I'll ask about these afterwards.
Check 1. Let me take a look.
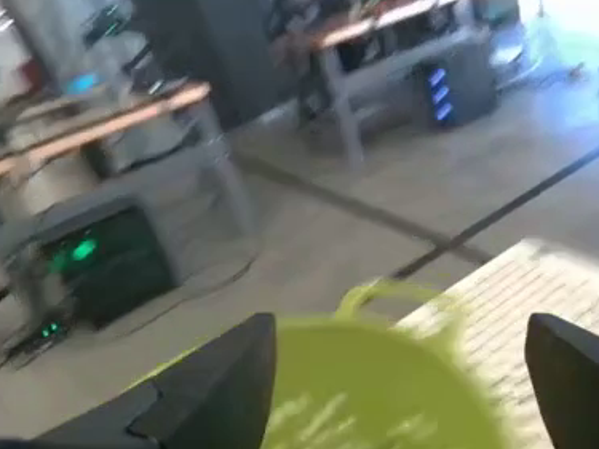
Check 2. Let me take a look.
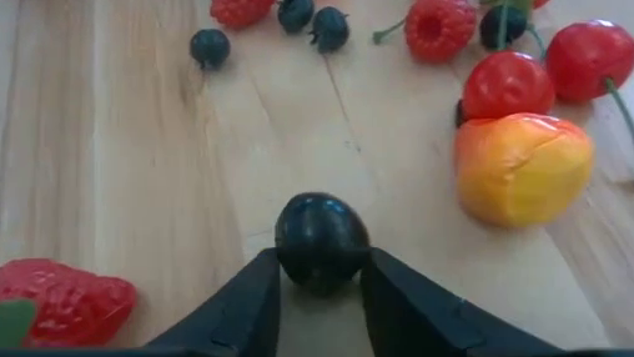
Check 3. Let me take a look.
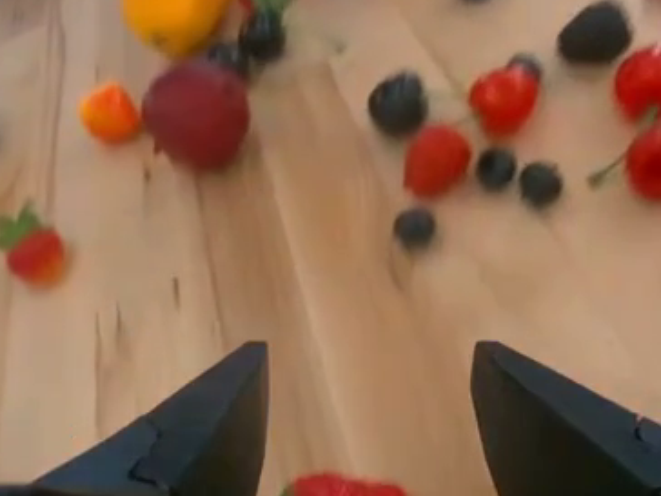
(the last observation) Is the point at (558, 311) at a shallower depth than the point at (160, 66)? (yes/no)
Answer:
Yes.
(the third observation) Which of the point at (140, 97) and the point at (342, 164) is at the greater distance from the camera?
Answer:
point at (140, 97)
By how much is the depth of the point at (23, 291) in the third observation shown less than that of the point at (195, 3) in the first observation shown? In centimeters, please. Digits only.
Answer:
362
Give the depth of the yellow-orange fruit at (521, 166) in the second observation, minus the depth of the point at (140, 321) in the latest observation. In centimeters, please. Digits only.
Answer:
-13
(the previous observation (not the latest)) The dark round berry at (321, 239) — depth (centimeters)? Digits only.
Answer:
10
